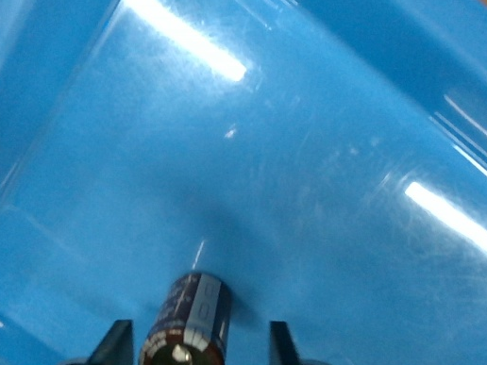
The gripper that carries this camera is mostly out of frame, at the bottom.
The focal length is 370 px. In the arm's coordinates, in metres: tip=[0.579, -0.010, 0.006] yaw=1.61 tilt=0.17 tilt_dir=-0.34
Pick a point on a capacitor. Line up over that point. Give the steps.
Capacitor: at (187, 337)
Spot straight below the gripper: (199, 351)
Offset right in the picture ≈ 0.001 m
Offset up in the picture ≈ 0.028 m
Picture right, in the arm's axes = (cos(yaw), sin(yaw)) = (cos(1.61), sin(1.61)) = (-0.039, 0.999)
Picture up, in the arm's axes = (-sin(yaw), cos(yaw)) = (-0.999, -0.039)
Move = offset right × picture right + offset up × picture up = 0.001 × (-0.039, 0.999) + 0.028 × (-0.999, -0.039) = (-0.028, 0.000) m
New position = tip + move = (0.579, -0.010) + (-0.028, 0.000) = (0.551, -0.010) m
Distance to move = √((-0.028)² + 0.000²) = 0.028 m
Already lined up (within 0.02 m)? 0.028 ≥ 0.02, so no
